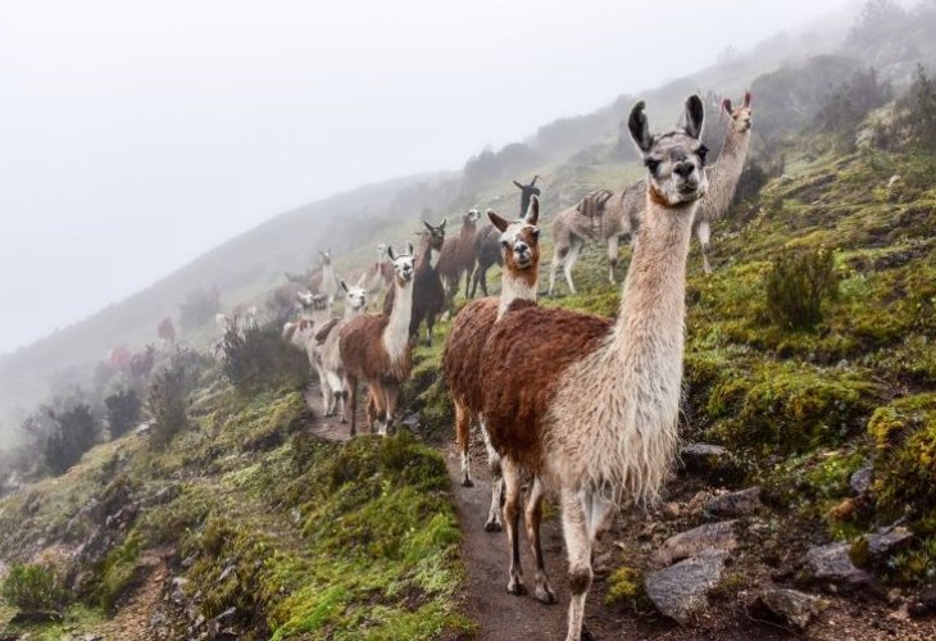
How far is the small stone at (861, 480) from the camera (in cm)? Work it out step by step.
Edges: (861, 467), (861, 496)
Physical size ~ 19.5 cm
Apparent size = 496 - 467 = 29 px
Focal length ~ 650 px
Depth = focal length * physical size / apparent size = 650 * 19.5 / 29 = 437.1 cm
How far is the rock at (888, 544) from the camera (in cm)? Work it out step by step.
Edges: (865, 548), (912, 531)
Physical size ~ 29.6 cm
Apparent size = sqrt((912 - 865)**2 + (548 - 531)**2) = 50 px
Depth = focal length * physical size / apparent size = 650 * 29.6 / 50 = 384.8 cm
